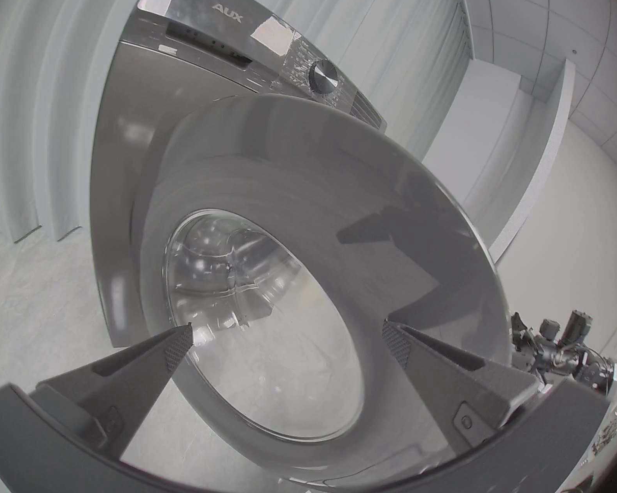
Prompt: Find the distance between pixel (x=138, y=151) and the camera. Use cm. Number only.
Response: 18.8

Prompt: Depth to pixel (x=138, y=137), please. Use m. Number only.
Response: 0.177

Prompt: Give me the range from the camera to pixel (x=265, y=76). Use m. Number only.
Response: 0.221

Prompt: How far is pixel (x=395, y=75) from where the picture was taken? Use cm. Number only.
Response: 106.4

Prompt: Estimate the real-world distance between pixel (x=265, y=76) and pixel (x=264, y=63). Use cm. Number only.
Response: 2.0

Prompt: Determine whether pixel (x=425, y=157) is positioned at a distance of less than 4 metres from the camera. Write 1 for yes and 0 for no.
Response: 1

